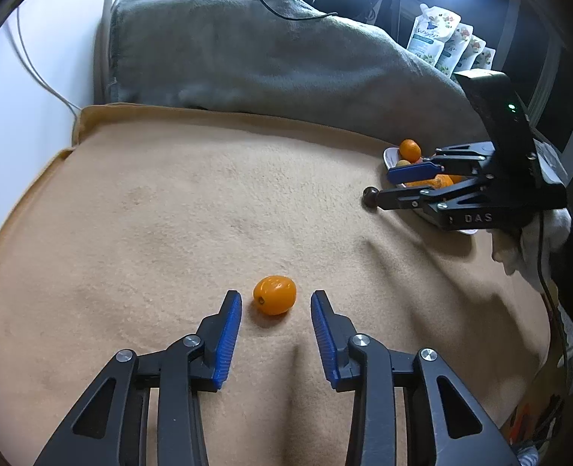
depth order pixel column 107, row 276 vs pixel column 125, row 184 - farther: Pixel column 125, row 184.
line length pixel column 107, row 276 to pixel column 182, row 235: 6.4 centimetres.
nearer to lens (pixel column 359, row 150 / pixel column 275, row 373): Pixel column 275, row 373.
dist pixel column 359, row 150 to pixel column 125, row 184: 30.6 centimetres.
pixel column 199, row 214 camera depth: 17.5 centimetres.
